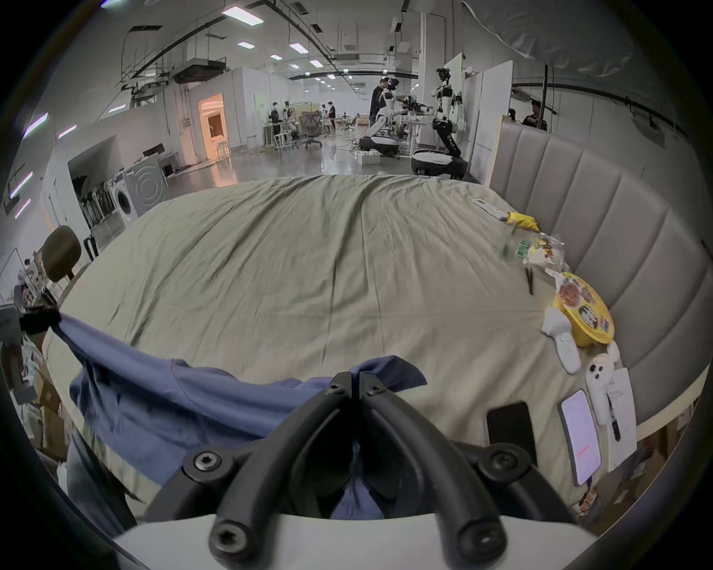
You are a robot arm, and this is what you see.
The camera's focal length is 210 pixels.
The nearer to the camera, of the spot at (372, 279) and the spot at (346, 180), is the spot at (372, 279).
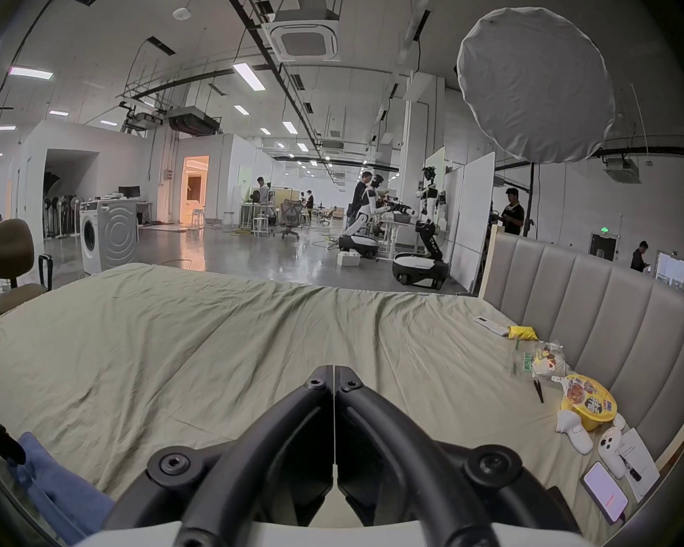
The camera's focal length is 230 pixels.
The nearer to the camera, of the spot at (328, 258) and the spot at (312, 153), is the spot at (328, 258).
